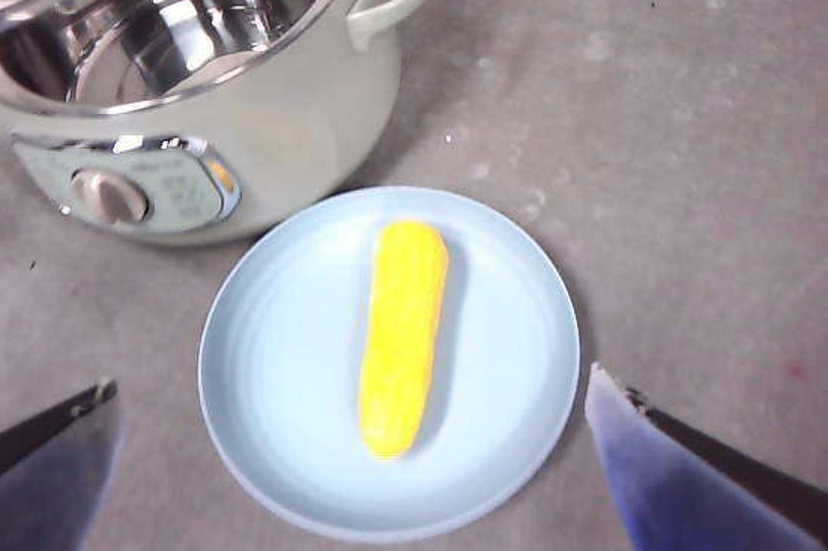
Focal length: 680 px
(1) Looking at the gripper camera image, is the corn narrower than 8 cm?
Solution: yes
(2) When the plate at (275, 361) is moved to the corn, does it go right or left in the photo?
Solution: right
(3) what's the camera-frame offset from the plate at (275, 361) to the steamer at (290, 120) (left/right, up/down, forward/back)? [centimetres] Use signs: + is right and up and forward.
Solution: (1.1, 13.0, -2.8)
(4) Does the steamer need to move down or up in the image so that it reaches the corn?
Solution: down
